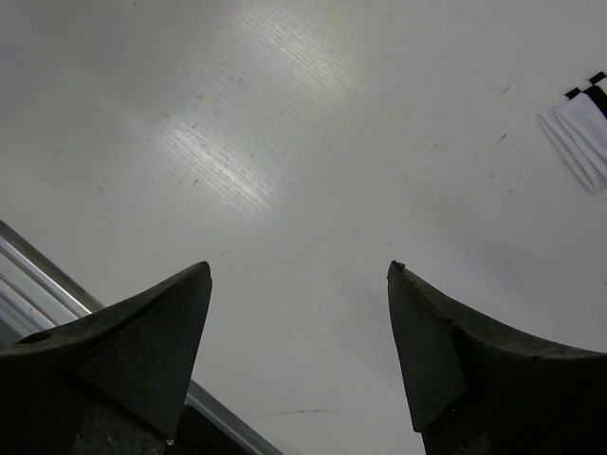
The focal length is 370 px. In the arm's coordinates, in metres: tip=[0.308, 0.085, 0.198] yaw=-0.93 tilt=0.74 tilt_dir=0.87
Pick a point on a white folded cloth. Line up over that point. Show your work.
White folded cloth: pixel (580, 133)
Going straight down, the gripper lands at: (352, 212)
Error right in the picture ≈ 0.171 m
Error up in the picture ≈ 0.066 m
Picture right, in the arm's axes = (cos(yaw), sin(yaw)) = (cos(-0.93), sin(-0.93)) = (0.598, -0.802)
Picture up, in the arm's axes = (-sin(yaw), cos(yaw)) = (0.802, 0.598)
Move = error right × picture right + error up × picture up = 0.171 × (0.598, -0.802) + 0.066 × (0.802, 0.598) = (0.155, -0.098) m
Goal = tip + move = (0.308, 0.085) + (0.155, -0.098) = (0.463, -0.013) m
Length of the move = √(0.155² + (-0.098)²) = 0.183 m
Lined up to begin with (within 0.02 m)? 0.183 ≥ 0.02, so no
